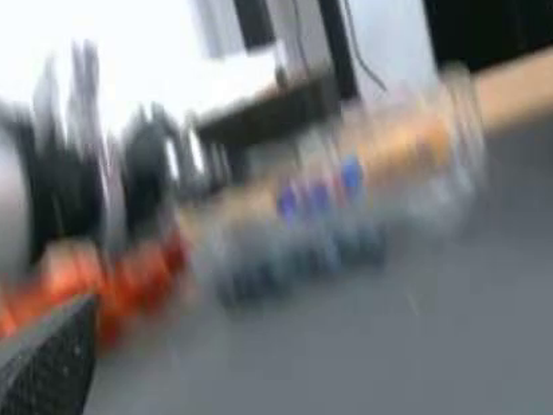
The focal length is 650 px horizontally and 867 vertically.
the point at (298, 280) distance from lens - 46.2 centimetres
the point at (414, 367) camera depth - 31.0 centimetres
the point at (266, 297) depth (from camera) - 46.6 centimetres
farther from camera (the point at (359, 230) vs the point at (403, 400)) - the point at (359, 230)
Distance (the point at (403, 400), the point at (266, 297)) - 19.0 centimetres
